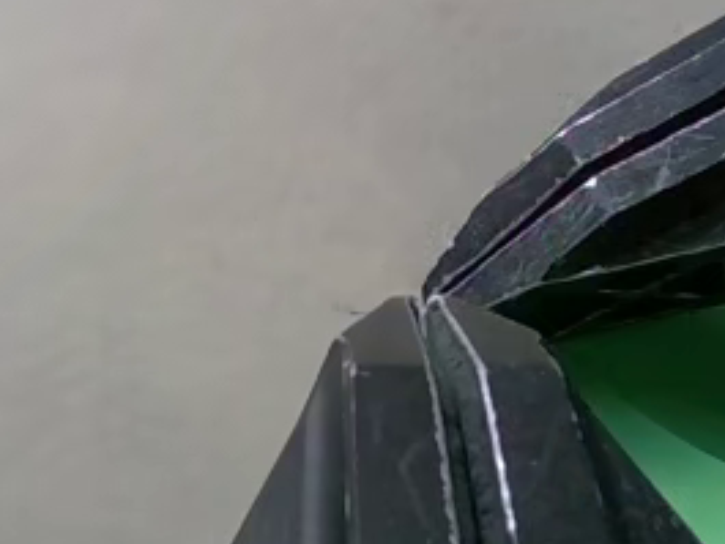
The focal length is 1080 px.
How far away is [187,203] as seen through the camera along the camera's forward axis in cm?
16.0

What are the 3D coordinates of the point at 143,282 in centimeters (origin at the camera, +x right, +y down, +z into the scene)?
(-3.1, 0.1, 15.1)

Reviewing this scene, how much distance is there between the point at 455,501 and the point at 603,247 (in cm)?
6.7

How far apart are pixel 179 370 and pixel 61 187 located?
35 mm

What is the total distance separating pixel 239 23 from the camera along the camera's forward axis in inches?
7.19

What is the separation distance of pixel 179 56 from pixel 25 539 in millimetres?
84

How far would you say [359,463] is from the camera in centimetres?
6.7

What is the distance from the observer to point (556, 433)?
0.070m

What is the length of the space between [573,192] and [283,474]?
7.1cm

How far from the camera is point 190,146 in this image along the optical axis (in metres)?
0.166

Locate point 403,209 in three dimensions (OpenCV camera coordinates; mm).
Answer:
(6, -10, 164)

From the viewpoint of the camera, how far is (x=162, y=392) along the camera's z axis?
0.465ft

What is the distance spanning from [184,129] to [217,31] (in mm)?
23

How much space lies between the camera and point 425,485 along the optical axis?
67mm

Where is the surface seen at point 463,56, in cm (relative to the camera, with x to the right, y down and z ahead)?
(1.7, -3.7, 18.7)

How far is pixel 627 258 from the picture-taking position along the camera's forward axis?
0.127 metres

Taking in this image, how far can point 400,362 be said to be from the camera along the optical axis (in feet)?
0.249
